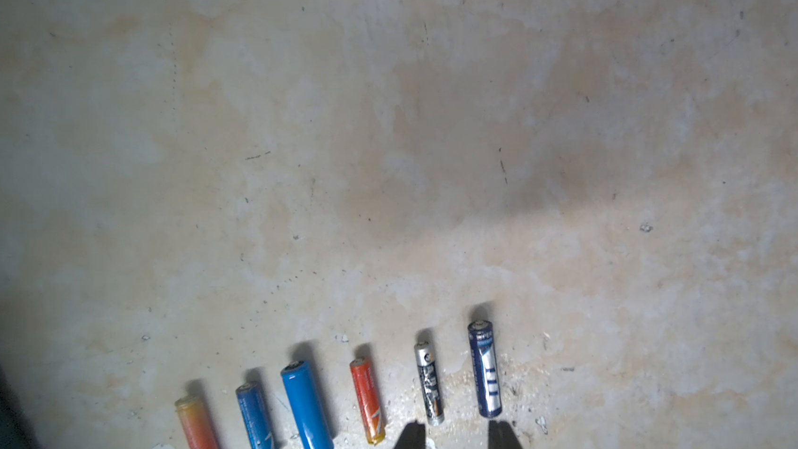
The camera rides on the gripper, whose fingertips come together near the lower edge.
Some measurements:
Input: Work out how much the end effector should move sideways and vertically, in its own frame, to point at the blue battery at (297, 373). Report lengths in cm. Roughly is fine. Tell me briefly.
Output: Move 7 cm left and 3 cm down.
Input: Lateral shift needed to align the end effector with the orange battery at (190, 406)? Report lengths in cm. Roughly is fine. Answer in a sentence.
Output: The side offset from the fingertips to the orange battery at (190, 406) works out to 13 cm left.
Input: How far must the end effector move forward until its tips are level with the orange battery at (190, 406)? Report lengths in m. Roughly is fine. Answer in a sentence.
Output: The approach-axis offset between the TCP and the orange battery at (190, 406) is 0.05 m.
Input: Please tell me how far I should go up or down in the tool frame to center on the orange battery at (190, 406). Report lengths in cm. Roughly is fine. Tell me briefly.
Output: Move 5 cm down.
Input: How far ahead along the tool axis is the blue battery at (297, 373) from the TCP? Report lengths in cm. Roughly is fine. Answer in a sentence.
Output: The approach depth from the fingertips to the blue battery at (297, 373) is about 6 cm.
